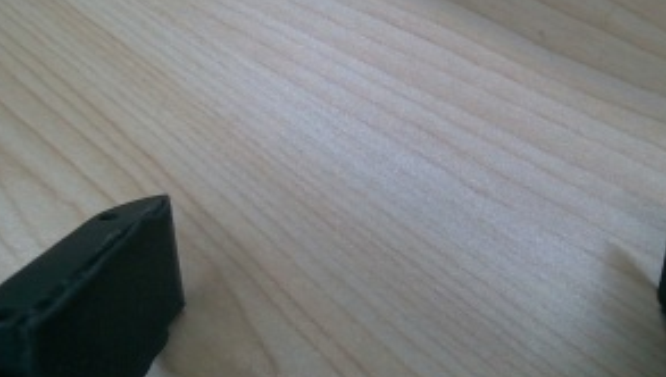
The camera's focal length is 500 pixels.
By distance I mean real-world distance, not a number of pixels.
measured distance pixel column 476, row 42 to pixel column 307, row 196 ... 5.8 cm
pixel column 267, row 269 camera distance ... 10.0 cm
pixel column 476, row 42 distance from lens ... 12.0 cm
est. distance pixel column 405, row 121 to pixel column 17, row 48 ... 9.8 cm
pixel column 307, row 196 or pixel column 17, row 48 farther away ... Pixel column 17, row 48
